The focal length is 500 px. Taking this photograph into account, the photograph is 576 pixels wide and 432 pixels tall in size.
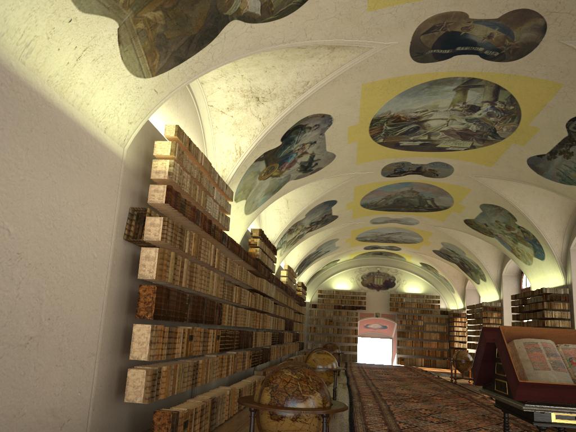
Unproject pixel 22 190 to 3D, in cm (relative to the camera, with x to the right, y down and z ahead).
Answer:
(-262, -35, 492)

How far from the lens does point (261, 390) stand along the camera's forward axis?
554 centimetres

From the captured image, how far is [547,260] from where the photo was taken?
18.8m

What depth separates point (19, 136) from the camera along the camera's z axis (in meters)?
4.85

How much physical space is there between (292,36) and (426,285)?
97.4 ft

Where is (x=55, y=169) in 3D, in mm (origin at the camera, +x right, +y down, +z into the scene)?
(-2546, -623, 5458)

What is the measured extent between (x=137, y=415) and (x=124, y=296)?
6.99ft

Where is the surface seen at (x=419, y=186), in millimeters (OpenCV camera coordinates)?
(5019, -1510, 19058)

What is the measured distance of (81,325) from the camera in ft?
20.1

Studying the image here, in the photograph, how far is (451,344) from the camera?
33.2 m

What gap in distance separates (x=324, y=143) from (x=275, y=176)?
1607 millimetres

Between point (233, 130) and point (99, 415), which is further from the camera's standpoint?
point (233, 130)

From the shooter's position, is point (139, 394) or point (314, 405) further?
point (139, 394)

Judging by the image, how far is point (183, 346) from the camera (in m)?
8.23

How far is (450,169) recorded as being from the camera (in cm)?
1675

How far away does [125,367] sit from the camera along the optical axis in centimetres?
758

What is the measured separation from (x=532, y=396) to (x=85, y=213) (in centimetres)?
536

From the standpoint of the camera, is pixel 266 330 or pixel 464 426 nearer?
pixel 464 426

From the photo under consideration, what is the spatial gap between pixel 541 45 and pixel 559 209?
9463 mm

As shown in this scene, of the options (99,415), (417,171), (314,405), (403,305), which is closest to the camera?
(314,405)

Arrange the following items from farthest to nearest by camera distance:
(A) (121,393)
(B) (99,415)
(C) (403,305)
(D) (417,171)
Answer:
(C) (403,305)
(D) (417,171)
(A) (121,393)
(B) (99,415)

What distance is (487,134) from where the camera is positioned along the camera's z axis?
44.9 ft

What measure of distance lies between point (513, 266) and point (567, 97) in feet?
52.1
